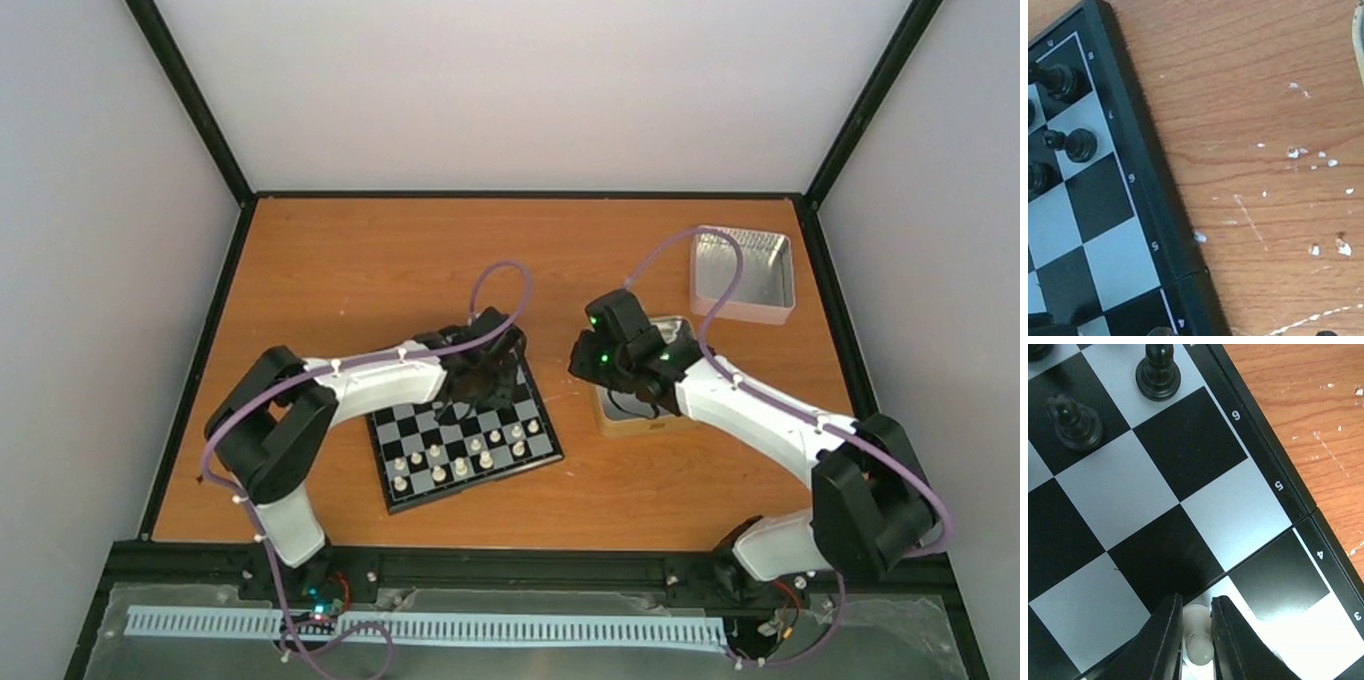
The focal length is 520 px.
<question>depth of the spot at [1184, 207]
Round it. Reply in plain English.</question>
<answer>Its depth is about 9 inches.</answer>
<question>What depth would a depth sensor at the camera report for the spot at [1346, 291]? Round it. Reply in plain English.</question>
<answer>7 inches or so.</answer>
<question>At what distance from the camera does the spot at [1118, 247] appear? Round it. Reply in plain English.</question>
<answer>It's about 9 inches away.</answer>
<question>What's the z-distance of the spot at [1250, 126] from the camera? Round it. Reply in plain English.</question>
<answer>The depth is 9 inches.</answer>
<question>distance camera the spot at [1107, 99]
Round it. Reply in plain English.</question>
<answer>It's 9 inches away.</answer>
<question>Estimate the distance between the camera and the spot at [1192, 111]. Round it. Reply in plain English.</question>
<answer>Roughly 9 inches.</answer>
